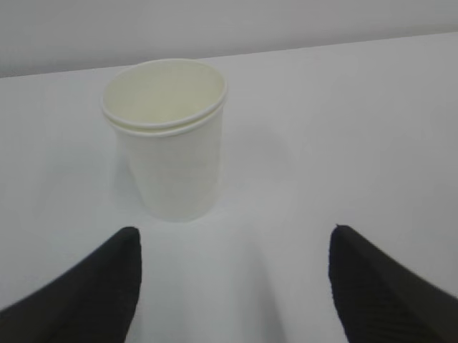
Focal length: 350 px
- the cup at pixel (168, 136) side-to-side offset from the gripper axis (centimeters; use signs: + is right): -3.4
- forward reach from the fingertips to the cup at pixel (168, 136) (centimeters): 7.2
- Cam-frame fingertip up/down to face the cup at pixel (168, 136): up
